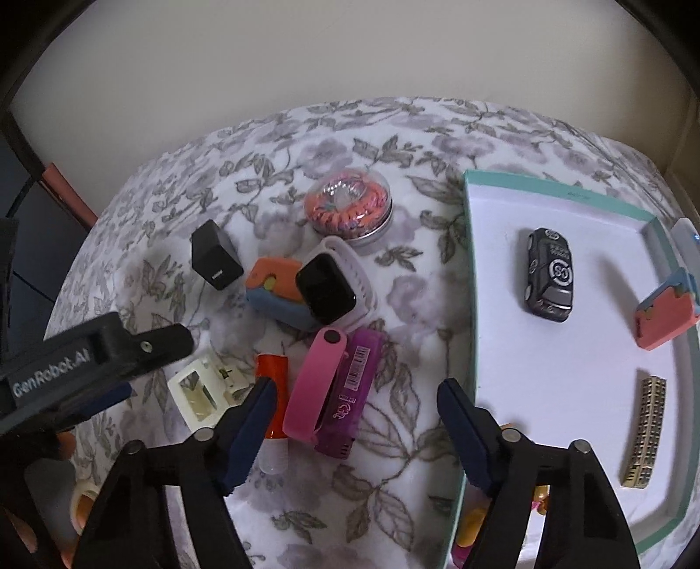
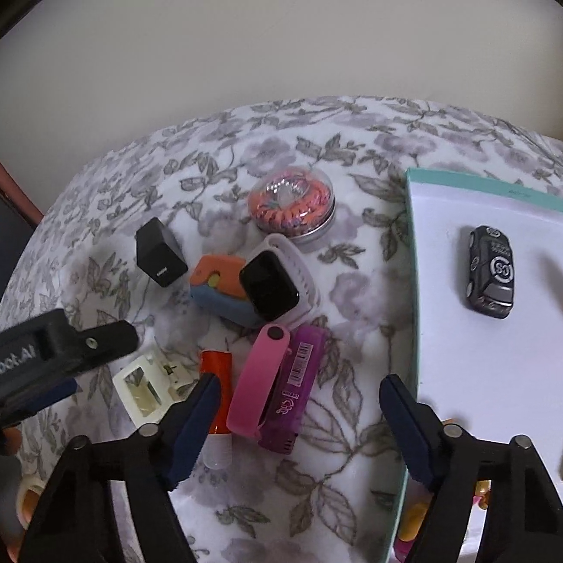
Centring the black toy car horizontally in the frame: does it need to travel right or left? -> left
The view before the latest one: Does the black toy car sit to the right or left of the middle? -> right
